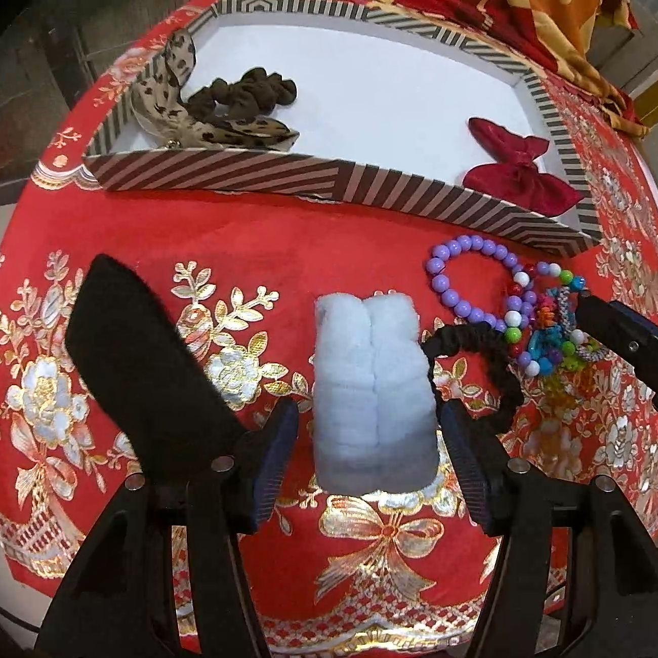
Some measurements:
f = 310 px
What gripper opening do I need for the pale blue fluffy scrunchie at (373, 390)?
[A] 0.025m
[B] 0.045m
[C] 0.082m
[B]
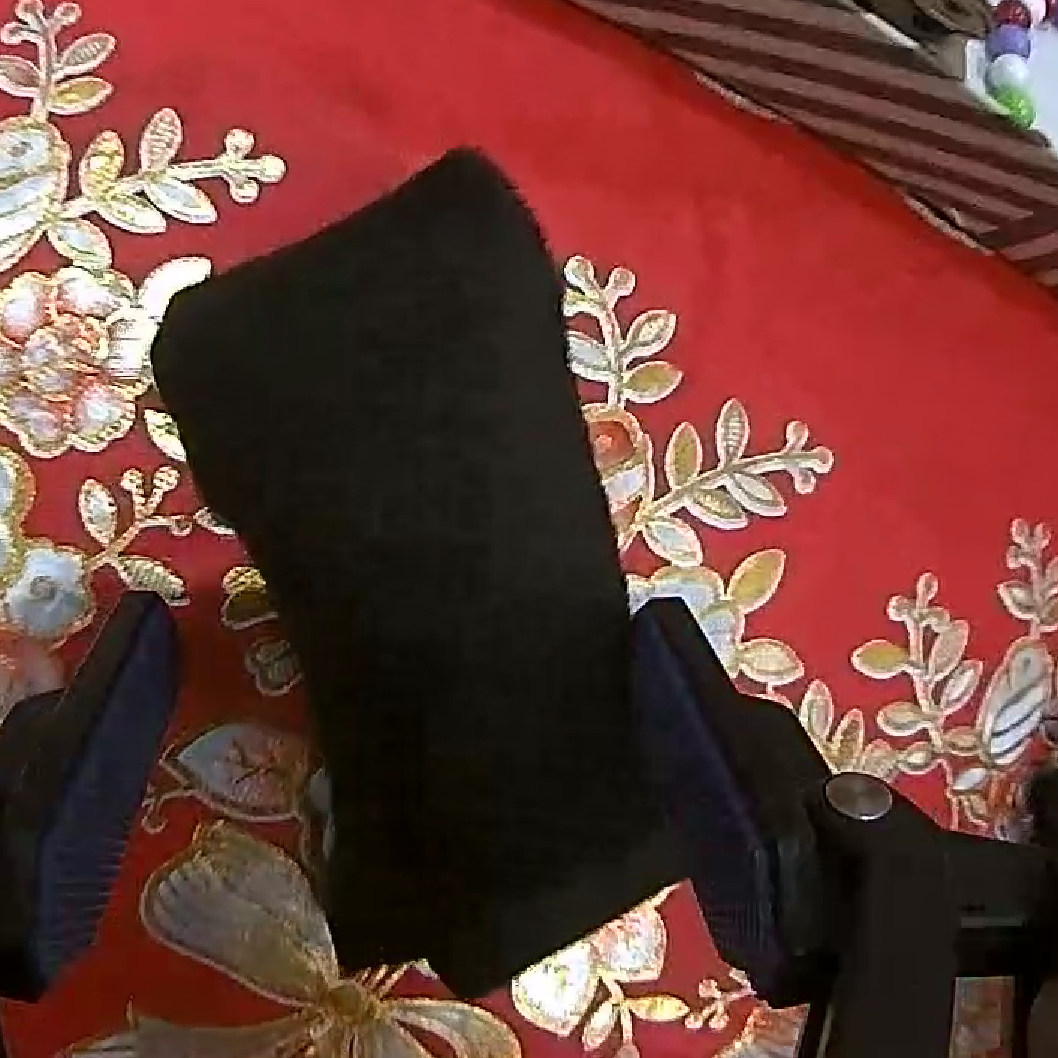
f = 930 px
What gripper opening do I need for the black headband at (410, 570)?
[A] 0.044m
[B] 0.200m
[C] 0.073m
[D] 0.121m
[A]
